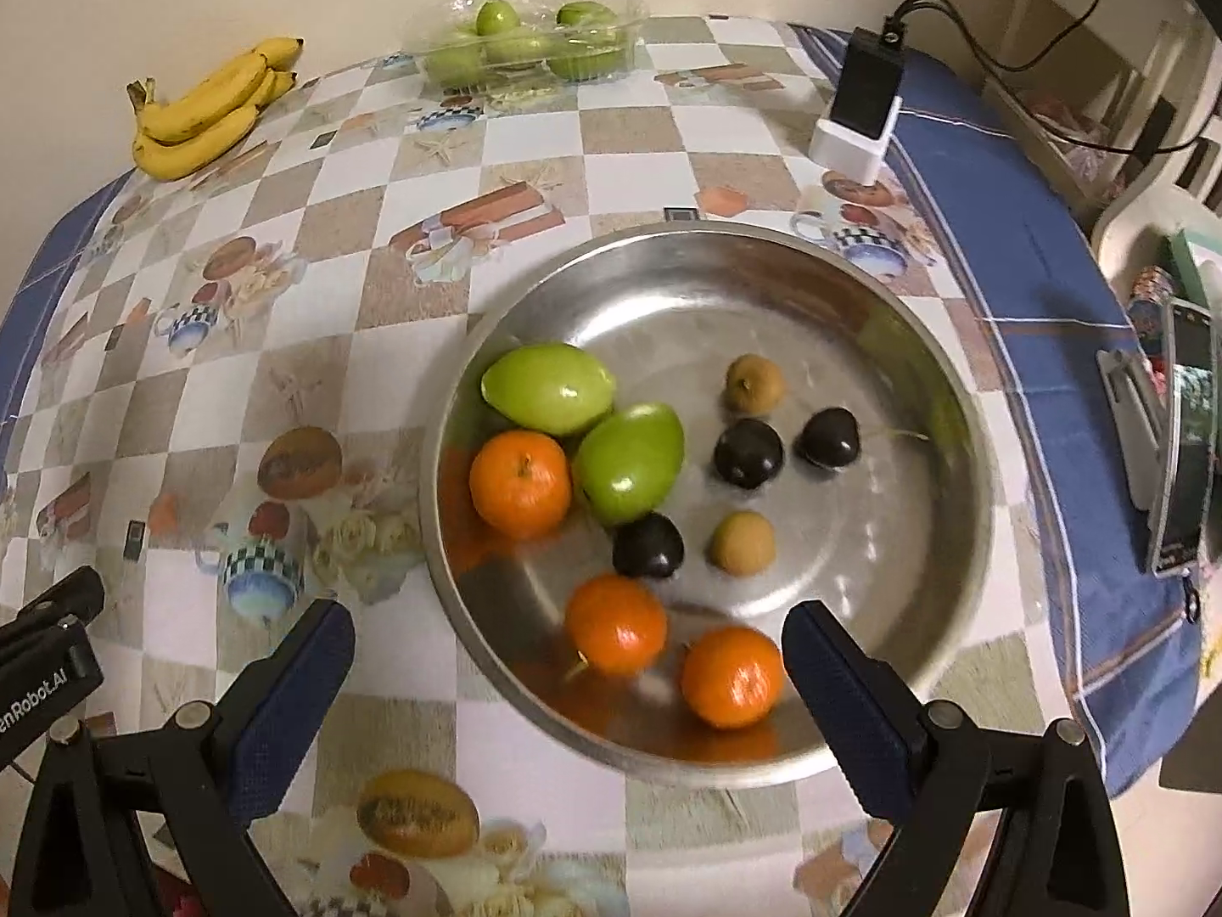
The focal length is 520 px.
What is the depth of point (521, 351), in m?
0.210
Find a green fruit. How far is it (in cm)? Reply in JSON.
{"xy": [625, 465], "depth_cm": 18.3}
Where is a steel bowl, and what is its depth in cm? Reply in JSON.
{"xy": [889, 538], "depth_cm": 19.3}
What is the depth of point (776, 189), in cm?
27.1
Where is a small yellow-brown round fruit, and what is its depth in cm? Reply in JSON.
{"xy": [743, 538], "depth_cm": 18.4}
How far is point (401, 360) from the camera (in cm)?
25.5
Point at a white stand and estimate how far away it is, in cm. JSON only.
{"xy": [843, 151], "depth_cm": 25.9}
